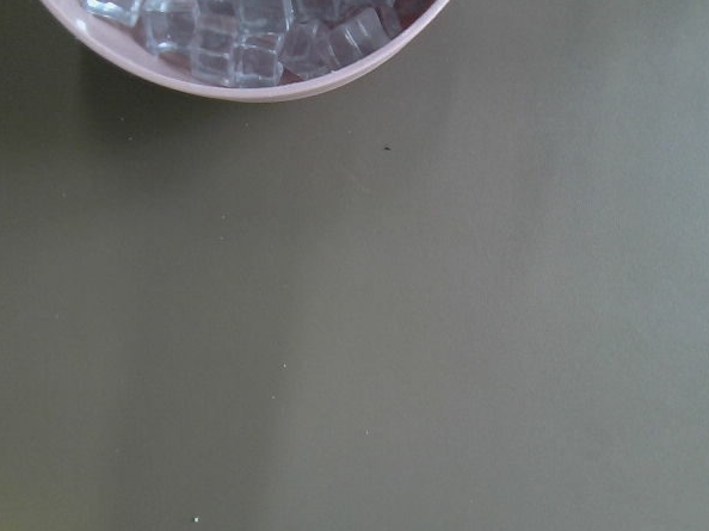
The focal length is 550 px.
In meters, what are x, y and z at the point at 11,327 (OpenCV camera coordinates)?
(-0.195, 0.035, 0.314)

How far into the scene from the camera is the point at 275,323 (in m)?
0.309

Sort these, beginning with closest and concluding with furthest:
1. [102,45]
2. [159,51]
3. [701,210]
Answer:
1. [102,45]
2. [159,51]
3. [701,210]

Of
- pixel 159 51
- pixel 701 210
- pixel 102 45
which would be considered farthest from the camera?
pixel 701 210

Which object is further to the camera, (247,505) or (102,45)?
(247,505)

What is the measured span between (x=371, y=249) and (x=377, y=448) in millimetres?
112

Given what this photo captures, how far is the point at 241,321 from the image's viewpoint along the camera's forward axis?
0.310 metres

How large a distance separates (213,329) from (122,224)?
0.254 feet

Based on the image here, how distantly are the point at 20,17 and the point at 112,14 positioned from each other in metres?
0.106

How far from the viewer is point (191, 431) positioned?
314mm

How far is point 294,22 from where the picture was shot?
245 millimetres

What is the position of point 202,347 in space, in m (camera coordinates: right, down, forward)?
(-0.086, 0.046, 0.311)

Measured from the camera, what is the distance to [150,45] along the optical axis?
10.00 inches

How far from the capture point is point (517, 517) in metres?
0.311

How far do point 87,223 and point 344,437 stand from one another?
7.38 inches

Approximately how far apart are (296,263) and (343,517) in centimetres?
14.7

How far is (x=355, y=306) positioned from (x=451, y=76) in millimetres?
136

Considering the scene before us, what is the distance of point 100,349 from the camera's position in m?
0.313

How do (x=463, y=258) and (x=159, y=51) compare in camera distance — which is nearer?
(x=159, y=51)

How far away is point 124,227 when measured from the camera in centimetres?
30.9

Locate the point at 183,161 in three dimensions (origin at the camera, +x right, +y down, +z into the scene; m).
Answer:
(-0.095, -0.058, 0.306)

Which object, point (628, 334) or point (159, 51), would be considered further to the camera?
point (628, 334)

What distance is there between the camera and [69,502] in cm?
31.9
